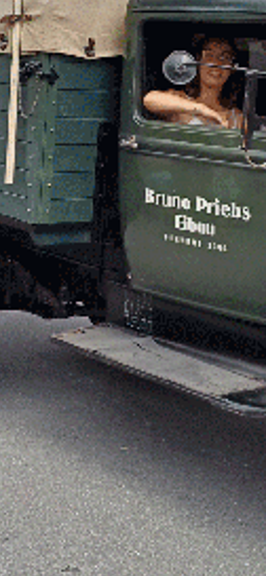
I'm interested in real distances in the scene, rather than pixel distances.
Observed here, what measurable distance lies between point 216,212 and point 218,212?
1 centimetres

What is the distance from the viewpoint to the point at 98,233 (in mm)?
5543

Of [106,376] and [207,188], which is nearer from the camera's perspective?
[207,188]

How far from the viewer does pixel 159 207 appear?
5.21m

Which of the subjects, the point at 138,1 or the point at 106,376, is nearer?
the point at 138,1

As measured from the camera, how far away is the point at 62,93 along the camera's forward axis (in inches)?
207

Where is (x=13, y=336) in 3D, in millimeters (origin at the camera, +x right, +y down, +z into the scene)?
(-734, 297, 7660)

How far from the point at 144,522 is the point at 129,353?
0.79 meters

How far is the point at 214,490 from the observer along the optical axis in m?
5.18

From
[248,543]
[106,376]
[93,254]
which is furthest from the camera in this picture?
[106,376]

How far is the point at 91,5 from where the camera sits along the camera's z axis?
524cm

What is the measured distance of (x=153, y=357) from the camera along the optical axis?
523cm

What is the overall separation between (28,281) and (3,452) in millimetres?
1018

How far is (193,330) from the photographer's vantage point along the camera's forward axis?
5.37 m

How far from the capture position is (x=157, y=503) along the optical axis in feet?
16.5

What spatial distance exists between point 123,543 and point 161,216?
138 cm

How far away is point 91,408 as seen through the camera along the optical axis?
20.5ft

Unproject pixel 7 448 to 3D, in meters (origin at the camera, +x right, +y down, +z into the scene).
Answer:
(-0.56, 0.71, 5.57)

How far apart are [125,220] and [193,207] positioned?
446 millimetres

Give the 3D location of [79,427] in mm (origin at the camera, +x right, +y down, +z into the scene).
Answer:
(-255, 656, 5932)

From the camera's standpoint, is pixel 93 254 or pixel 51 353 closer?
pixel 93 254

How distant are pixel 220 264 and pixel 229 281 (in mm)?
79

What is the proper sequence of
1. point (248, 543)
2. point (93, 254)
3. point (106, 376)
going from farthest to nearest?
point (106, 376) > point (93, 254) > point (248, 543)
